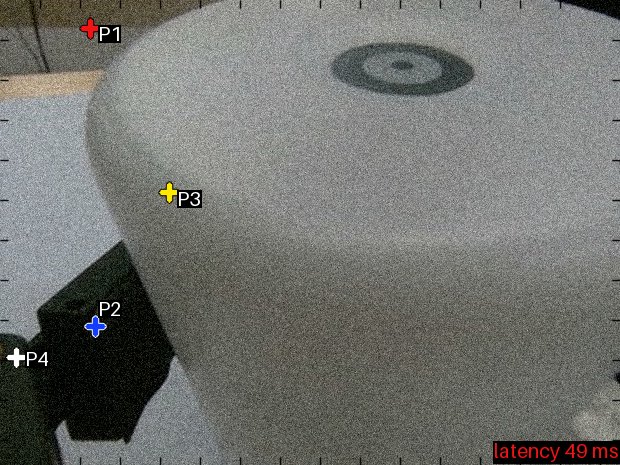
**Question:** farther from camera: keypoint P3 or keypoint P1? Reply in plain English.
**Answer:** Keypoint P1 sits farther back.

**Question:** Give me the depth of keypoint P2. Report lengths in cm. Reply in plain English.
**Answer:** Its depth is about 6.9 cm.

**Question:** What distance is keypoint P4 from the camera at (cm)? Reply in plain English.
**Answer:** It's about 6.6 cm away.

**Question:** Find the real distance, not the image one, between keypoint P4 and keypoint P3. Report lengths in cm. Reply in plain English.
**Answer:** I get 4.1 cm.

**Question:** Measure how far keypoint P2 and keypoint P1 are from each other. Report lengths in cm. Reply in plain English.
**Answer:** Best guess: 163.8 cm.

